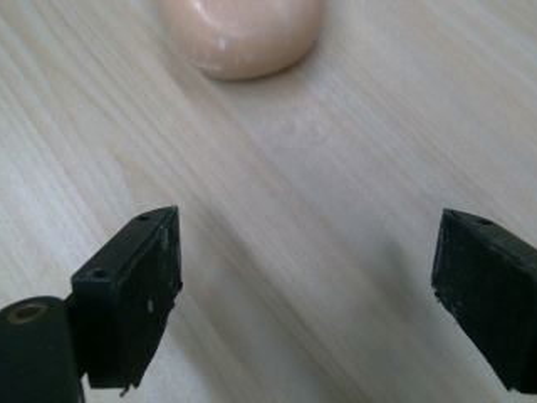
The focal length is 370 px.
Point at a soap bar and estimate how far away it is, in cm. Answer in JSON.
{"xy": [244, 37], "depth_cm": 11.1}
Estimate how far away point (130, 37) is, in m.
0.14
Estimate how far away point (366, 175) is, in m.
0.12
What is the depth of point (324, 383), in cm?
11.0
